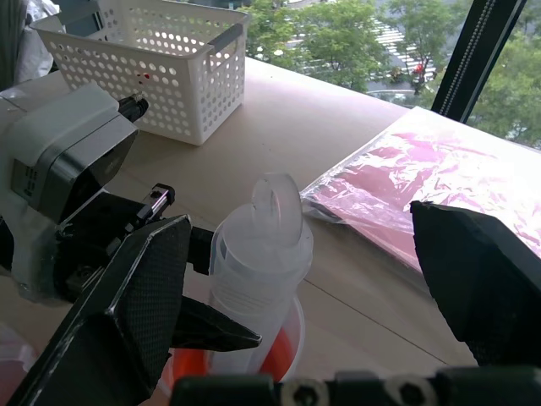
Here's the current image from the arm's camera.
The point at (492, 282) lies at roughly 6.6 cm from the camera.
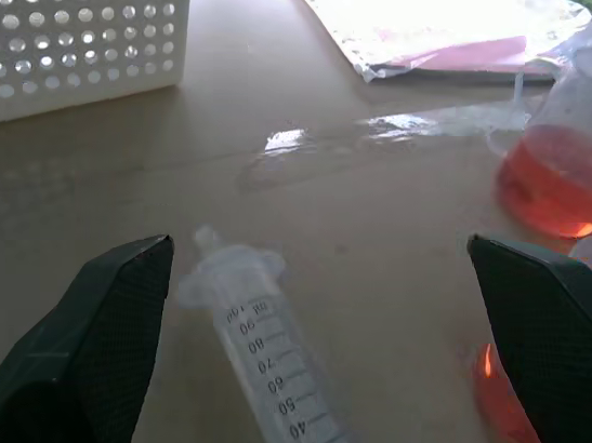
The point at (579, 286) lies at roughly 6.9 cm from the camera.
